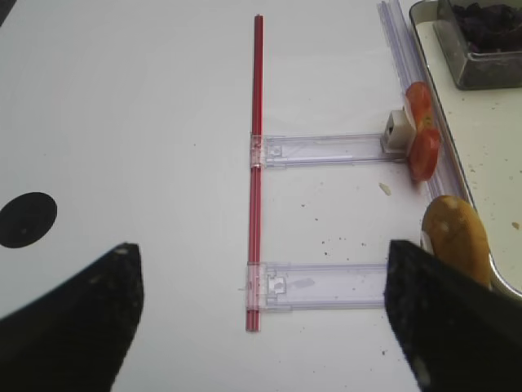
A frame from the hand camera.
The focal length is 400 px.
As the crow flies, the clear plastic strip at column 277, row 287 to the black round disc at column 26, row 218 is 254 mm.
